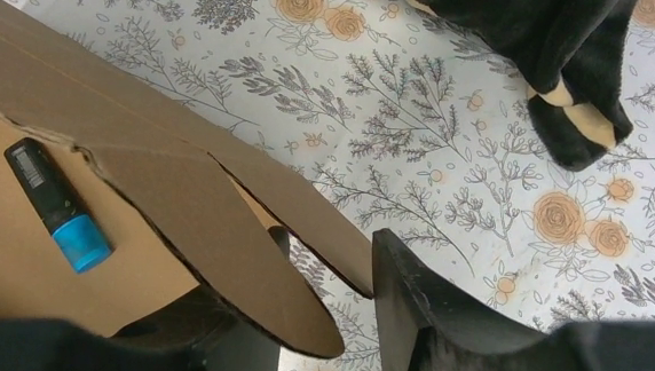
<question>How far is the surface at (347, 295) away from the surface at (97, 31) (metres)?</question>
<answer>0.279 m</answer>
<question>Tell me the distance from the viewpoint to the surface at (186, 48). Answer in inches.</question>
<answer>15.1 in</answer>
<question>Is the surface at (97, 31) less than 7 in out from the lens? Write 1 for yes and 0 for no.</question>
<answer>0</answer>
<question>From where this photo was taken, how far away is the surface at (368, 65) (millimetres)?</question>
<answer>387 mm</answer>
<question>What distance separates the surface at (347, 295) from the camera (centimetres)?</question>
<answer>35.3 cm</answer>
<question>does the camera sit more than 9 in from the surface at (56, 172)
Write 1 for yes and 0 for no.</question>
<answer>1</answer>
